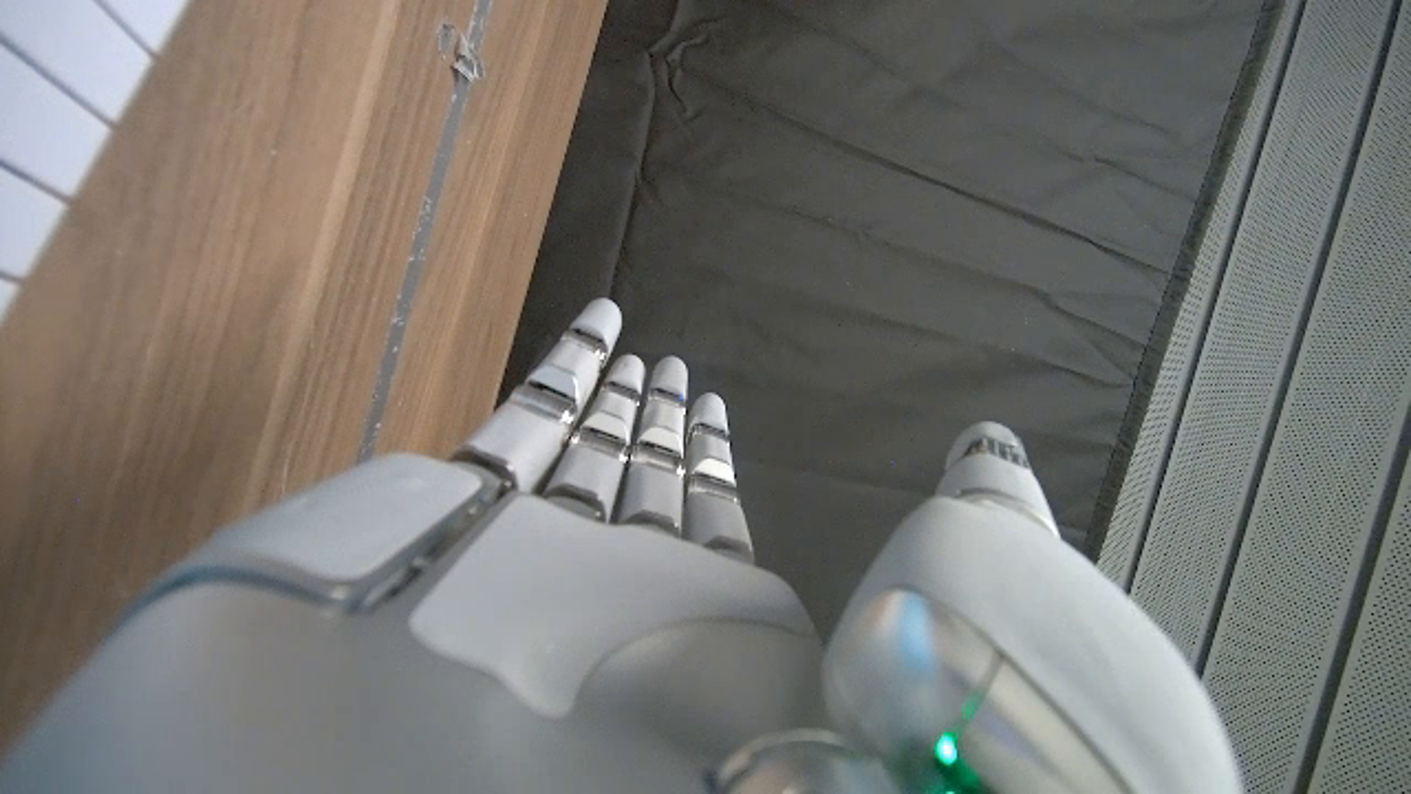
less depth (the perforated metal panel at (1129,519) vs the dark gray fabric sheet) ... the dark gray fabric sheet
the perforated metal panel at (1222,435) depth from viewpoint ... 47.2 inches
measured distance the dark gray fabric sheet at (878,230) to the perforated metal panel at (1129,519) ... 48.1 inches
